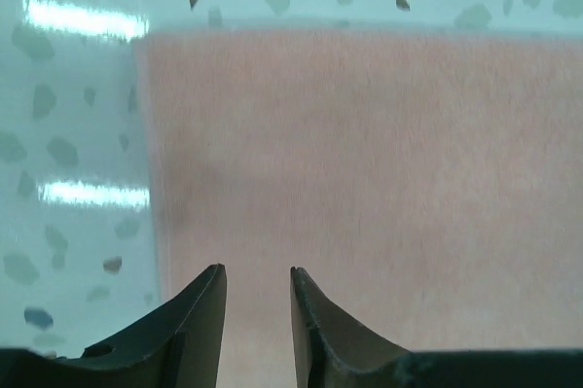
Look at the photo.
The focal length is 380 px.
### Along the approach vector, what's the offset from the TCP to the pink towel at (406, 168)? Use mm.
84 millimeters

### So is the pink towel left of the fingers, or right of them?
Right

